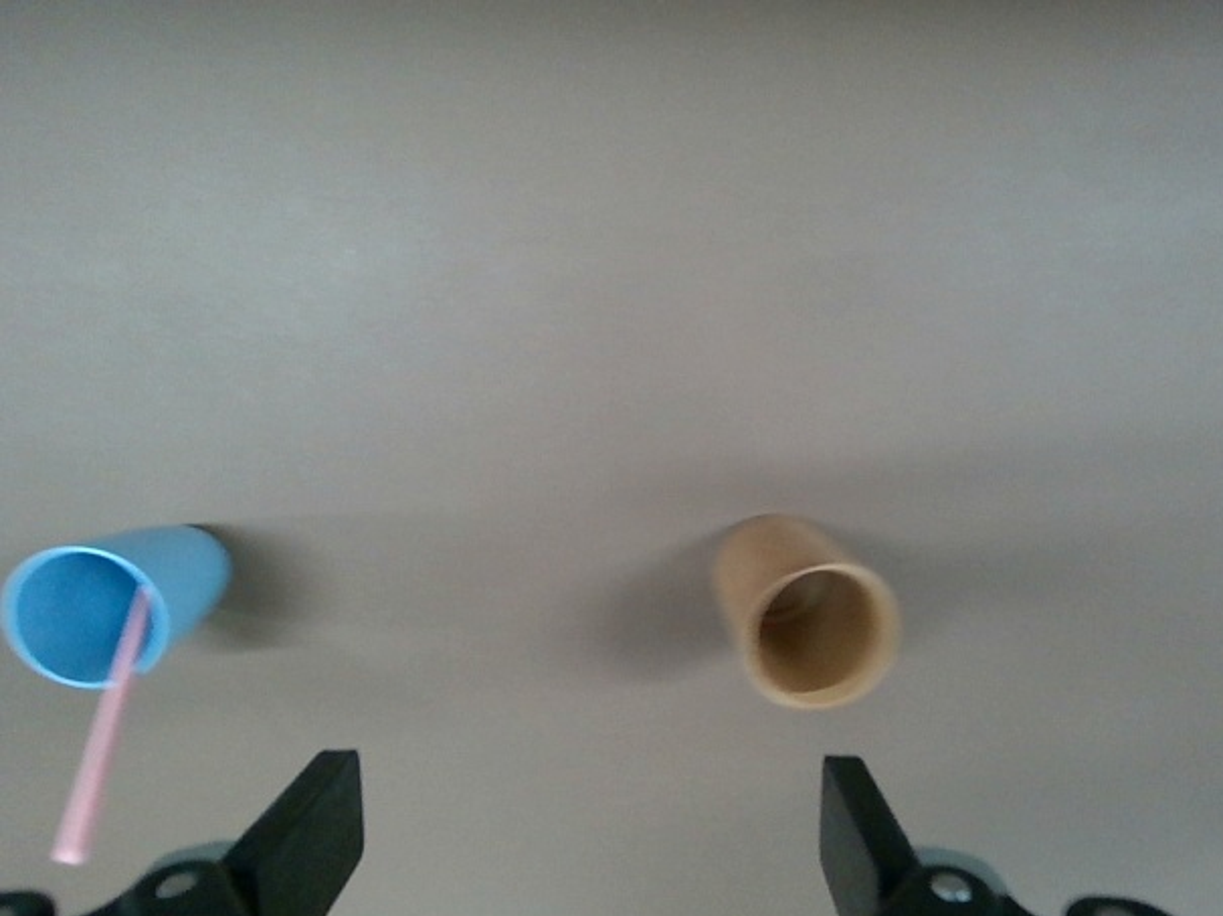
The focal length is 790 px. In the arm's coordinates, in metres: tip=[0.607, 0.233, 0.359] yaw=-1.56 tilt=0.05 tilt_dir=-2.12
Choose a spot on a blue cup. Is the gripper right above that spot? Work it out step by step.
Blue cup: at (69, 595)
Going straight down, the gripper lands at: (606, 501)
Gap right in the image: about -0.309 m
Gap up in the image: about -0.039 m
Image right, in the arm's axes = (cos(yaw), sin(yaw)) = (cos(-1.56), sin(-1.56)) = (0.011, -1.000)
Image up, in the arm's axes = (-sin(yaw), cos(yaw)) = (1.000, 0.011)
Move = gap right * image right + gap up * image up = -0.309 * (0.011, -1.000) + (-0.039) * (1.000, 0.011) = (-0.042, 0.309) m
New position = tip + move = (0.607, 0.233) + (-0.042, 0.309) = (0.565, 0.542) m
Distance to move = sqrt((-0.042)^2 + 0.309^2) = 0.312 m
Lined up (within 0.02 m)? 0.312 >= 0.02, so no
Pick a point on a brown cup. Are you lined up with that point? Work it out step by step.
Brown cup: at (811, 615)
Going straight down, the gripper lands at: (606, 501)
Gap right in the image: about 0.133 m
Gap up in the image: about -0.075 m
Image right, in the arm's axes = (cos(yaw), sin(yaw)) = (cos(-1.56), sin(-1.56)) = (0.011, -1.000)
Image up, in the arm's axes = (-sin(yaw), cos(yaw)) = (1.000, 0.011)
Move = gap right * image right + gap up * image up = 0.133 * (0.011, -1.000) + (-0.075) * (1.000, 0.011) = (-0.074, -0.134) m
New position = tip + move = (0.607, 0.233) + (-0.074, -0.134) = (0.533, 0.099) m
Distance to move = sqrt((-0.074)^2 + (-0.134)^2) = 0.153 m
Lined up (within 0.02 m)? 0.153 >= 0.02, so no
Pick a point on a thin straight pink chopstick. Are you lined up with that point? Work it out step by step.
Thin straight pink chopstick: at (83, 809)
Going straight down, the gripper lands at: (606, 501)
Gap right in the image: about -0.243 m
Gap up in the image: about -0.113 m
Image right, in the arm's axes = (cos(yaw), sin(yaw)) = (cos(-1.56), sin(-1.56)) = (0.011, -1.000)
Image up, in the arm's axes = (-sin(yaw), cos(yaw)) = (1.000, 0.011)
Move = gap right * image right + gap up * image up = -0.243 * (0.011, -1.000) + (-0.113) * (1.000, 0.011) = (-0.116, 0.242) m
New position = tip + move = (0.607, 0.233) + (-0.116, 0.242) = (0.491, 0.475) m
Distance to move = sqrt((-0.116)^2 + 0.242^2) = 0.268 m
Lined up (within 0.02 m)? 0.268 >= 0.02, so no
